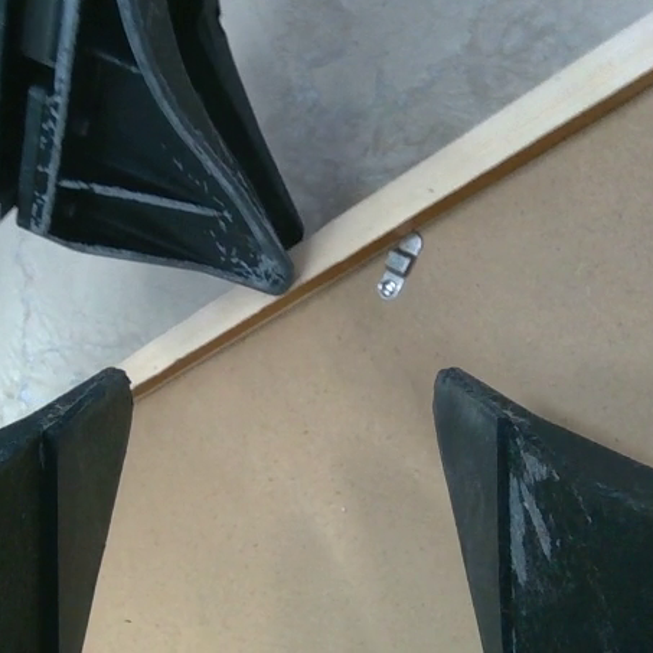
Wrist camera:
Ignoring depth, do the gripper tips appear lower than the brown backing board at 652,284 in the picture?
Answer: Yes.
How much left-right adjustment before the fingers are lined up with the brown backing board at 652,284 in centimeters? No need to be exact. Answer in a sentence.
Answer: The side offset from the fingertips to the brown backing board at 652,284 works out to 9 cm right.
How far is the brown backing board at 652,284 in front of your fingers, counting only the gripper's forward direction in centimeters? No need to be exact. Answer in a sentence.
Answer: Counting only the direction the gripper points, the brown backing board at 652,284 is ahead of the jaw tips by 2 cm.
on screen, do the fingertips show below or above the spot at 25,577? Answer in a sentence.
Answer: The fingertips appear above the spot at 25,577 in the 2D image.
